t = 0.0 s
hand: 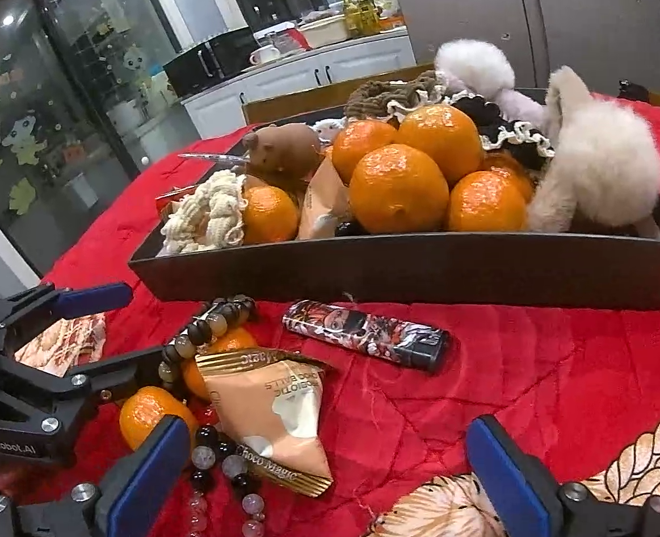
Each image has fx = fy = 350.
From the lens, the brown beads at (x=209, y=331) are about 13.7 cm away.
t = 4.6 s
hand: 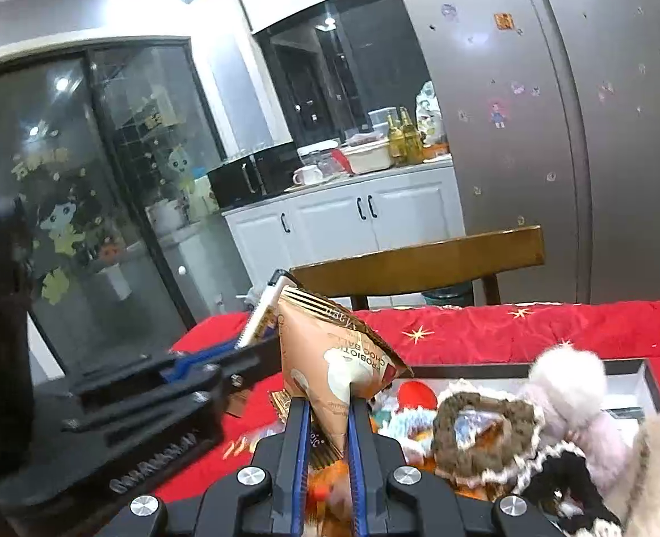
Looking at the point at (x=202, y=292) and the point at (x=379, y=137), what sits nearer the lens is the point at (x=379, y=137).
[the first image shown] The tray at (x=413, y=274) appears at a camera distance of 14.6 cm.
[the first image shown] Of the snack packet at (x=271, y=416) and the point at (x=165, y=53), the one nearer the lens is the snack packet at (x=271, y=416).
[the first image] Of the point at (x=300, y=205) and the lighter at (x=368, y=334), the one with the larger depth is the point at (x=300, y=205).
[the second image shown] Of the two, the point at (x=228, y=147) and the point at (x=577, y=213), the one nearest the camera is the point at (x=577, y=213).
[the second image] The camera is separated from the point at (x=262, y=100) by 199.2 cm.
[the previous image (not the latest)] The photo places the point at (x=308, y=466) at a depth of 10.2 cm.
